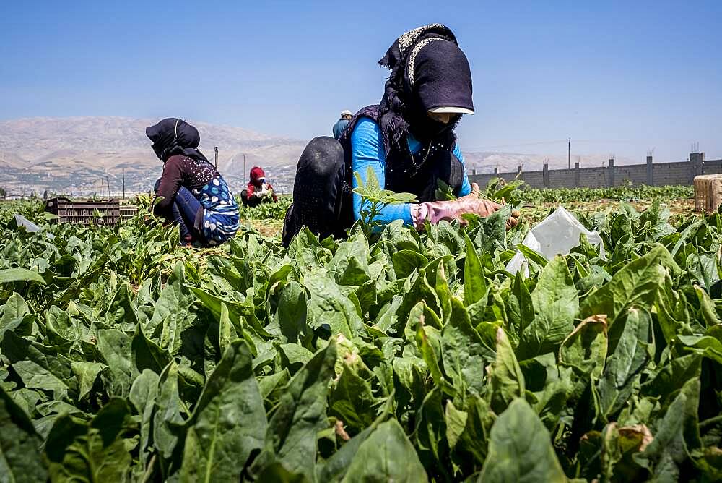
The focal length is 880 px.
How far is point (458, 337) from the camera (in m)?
1.764
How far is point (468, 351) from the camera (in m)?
1.764
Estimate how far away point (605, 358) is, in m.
1.766
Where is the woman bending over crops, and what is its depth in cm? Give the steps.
Position in the image: (396, 145)
Endpoints: (287, 243), (467, 61)
Span in pixels = √((467 - 287)² + (243 - 61)²) = 256 px
Real span ≈ 101.4 cm
Distance from the camera = focal length × real span / span in pixels = 880 × 101.4 / 256 = 348.6 cm
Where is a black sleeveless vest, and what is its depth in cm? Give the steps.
Position in the image: (406, 164)
Endpoints: (344, 151), (463, 177)
Span in pixels = √((463 - 344)² + (177 - 151)²) = 122 px
Real span ≈ 49.6 cm
Distance from the camera = focal length × real span / span in pixels = 880 × 49.6 / 122 = 357.8 cm
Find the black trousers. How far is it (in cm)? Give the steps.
Position in the image: (319, 192)
Endpoints: (313, 233), (328, 137)
Span in pixels = √((328 - 313)² + (233 - 137)²) = 97 px
Real span ≈ 38.7 cm
Distance from the camera = focal length × real span / span in pixels = 880 × 38.7 / 97 = 351.1 cm
